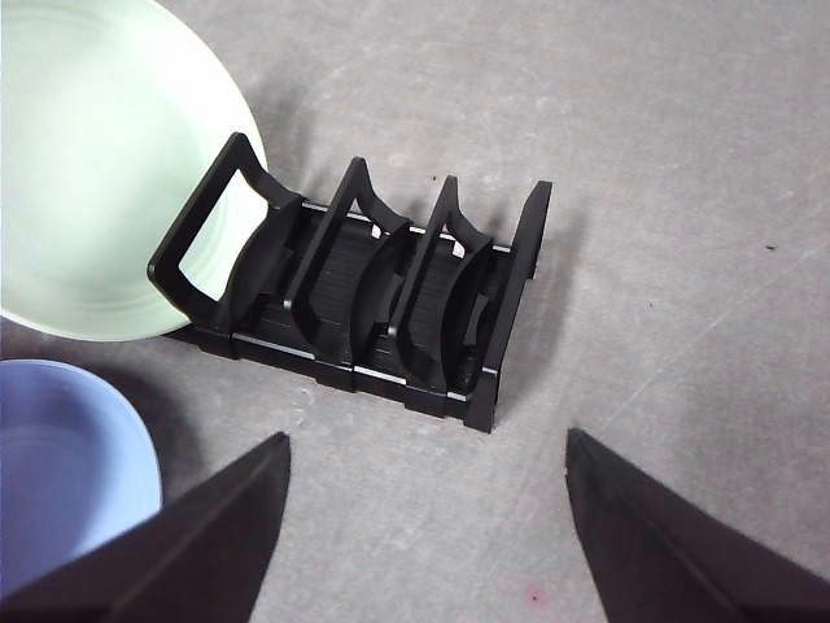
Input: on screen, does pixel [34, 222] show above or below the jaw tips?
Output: above
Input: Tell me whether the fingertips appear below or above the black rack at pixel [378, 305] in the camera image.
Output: below
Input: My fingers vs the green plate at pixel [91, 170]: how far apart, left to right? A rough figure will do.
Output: left: 7 in
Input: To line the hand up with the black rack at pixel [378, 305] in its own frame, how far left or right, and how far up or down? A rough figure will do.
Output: left: 1 in; down: 2 in
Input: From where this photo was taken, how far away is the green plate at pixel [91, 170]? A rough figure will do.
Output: 13 in
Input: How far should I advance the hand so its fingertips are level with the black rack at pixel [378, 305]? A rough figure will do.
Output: 9 in
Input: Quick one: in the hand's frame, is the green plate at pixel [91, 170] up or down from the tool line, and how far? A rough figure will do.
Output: up: 1 in
